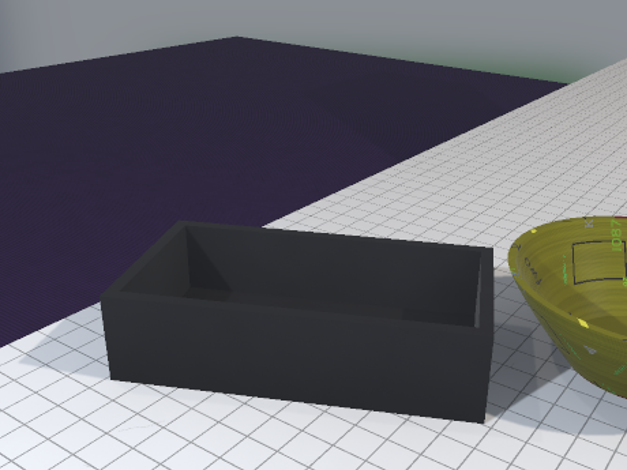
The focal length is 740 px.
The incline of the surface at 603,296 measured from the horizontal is 53 deg.
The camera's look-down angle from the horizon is 23 deg.
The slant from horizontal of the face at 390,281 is 90 deg.
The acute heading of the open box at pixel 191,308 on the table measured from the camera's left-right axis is 13 deg.
